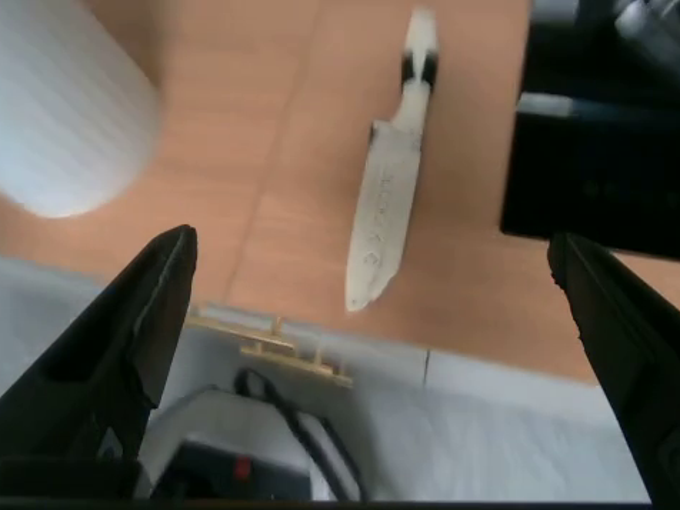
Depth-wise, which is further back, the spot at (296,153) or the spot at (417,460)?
The spot at (417,460)
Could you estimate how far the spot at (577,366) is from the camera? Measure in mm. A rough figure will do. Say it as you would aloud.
Three hundred twenty-five millimetres
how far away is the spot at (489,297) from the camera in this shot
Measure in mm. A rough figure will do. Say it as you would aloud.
Three hundred forty-five millimetres
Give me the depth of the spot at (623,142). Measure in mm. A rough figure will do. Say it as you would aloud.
Three hundred sixty-one millimetres
